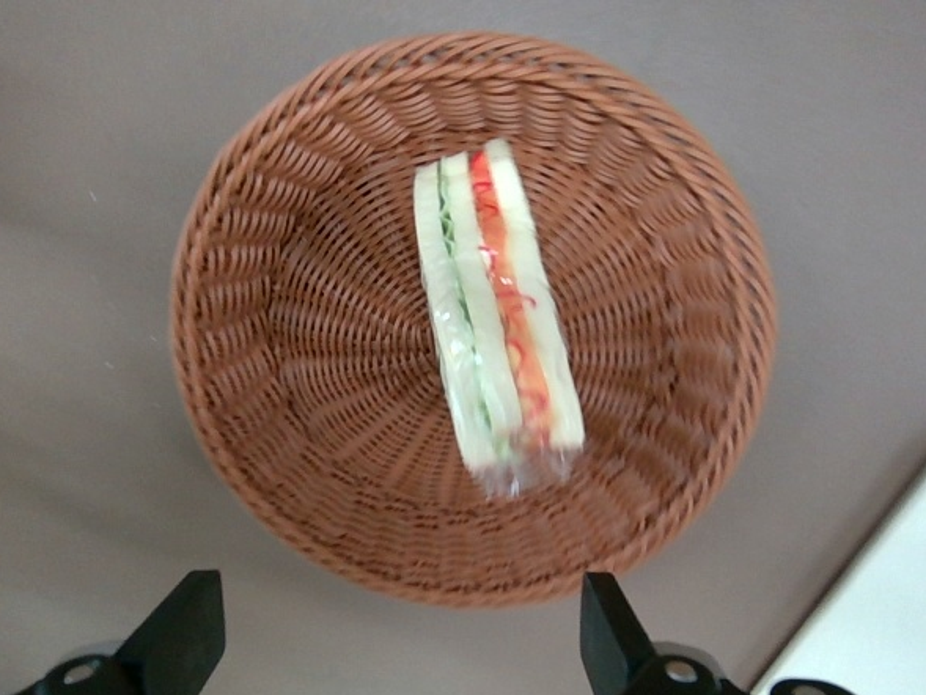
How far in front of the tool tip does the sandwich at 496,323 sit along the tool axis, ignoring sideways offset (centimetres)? 8.8 cm
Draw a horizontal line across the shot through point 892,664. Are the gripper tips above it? Yep
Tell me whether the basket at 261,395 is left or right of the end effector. Left
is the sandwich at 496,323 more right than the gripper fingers Yep
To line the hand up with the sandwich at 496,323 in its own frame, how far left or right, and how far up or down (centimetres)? Right: 3.0 cm and up: 6.3 cm
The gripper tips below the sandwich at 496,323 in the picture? Yep
